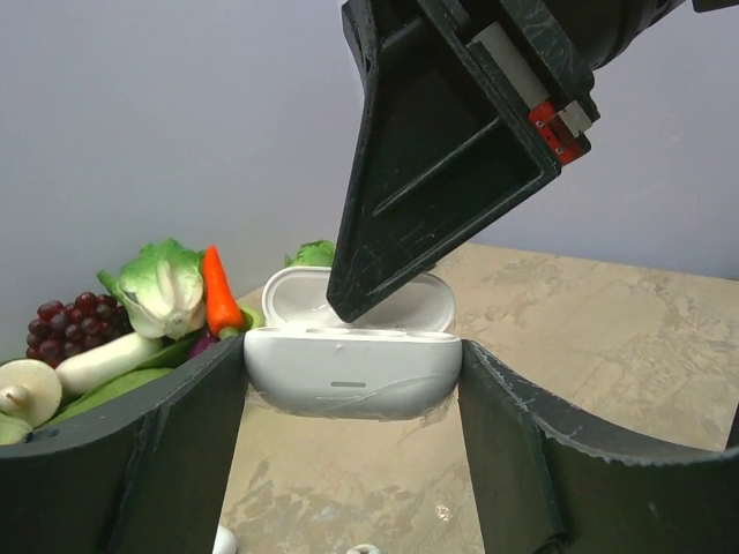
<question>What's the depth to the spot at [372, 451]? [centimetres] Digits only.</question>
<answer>43.2</answer>
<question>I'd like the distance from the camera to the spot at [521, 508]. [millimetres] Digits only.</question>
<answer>88</answer>
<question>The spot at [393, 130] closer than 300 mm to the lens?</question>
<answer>yep</answer>
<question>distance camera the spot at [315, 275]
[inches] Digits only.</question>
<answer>6.1</answer>
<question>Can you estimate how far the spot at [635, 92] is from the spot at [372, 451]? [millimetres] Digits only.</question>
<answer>564</answer>
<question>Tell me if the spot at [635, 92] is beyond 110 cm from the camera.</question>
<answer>nope</answer>
